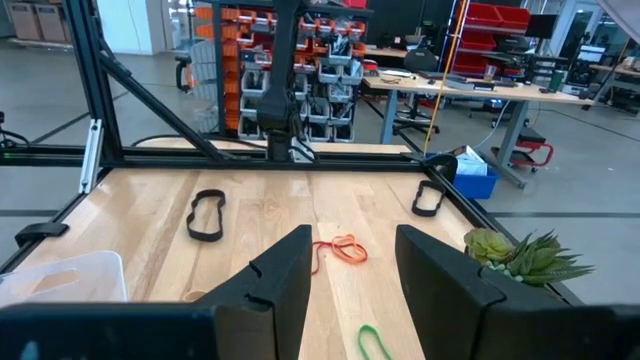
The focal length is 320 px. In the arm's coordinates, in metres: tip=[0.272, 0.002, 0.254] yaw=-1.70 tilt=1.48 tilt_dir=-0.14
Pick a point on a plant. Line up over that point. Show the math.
Plant: at (534, 264)
Going straight down, the gripper lands: below the image
Offset right in the image ≈ 0.258 m
Offset up in the image ≈ 0.213 m
Image right, in the arm's axes = (cos(yaw), sin(yaw)) = (cos(-1.70), sin(-1.70)) = (-0.129, -0.992)
Image up, in the arm's axes = (-sin(yaw), cos(yaw)) = (0.992, -0.129)
Move = offset right × image right + offset up × image up = 0.258 × (-0.129, -0.992) + 0.213 × (0.992, -0.129) = (0.178, -0.283) m
Target = tip + move = (0.272, 0.002) + (0.178, -0.283) = (0.450, -0.281) m
Length of the move = √(0.178² + (-0.283)²) = 0.334 m
Lined up before moving (within 0.02 m)? 0.334 ≥ 0.02, so no
